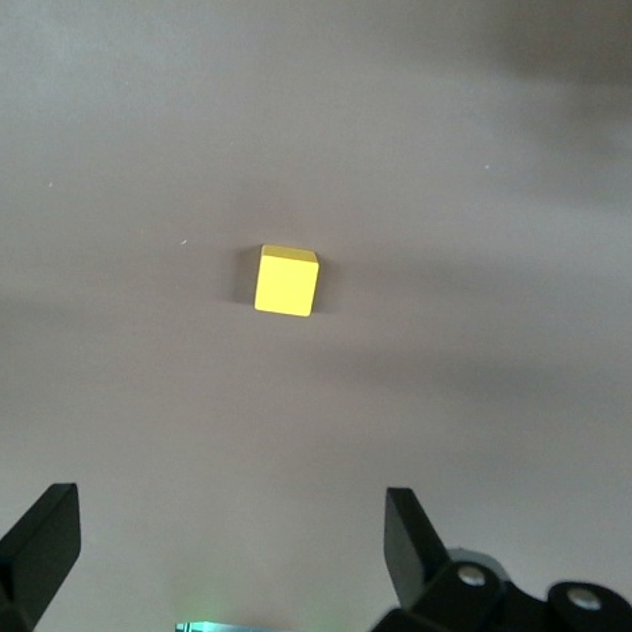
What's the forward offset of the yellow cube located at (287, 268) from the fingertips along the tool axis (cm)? 29.6 centimeters
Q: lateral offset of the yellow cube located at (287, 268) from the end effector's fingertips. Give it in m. right: 0.027 meters
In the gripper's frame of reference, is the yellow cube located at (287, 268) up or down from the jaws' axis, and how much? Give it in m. up: 0.062 meters
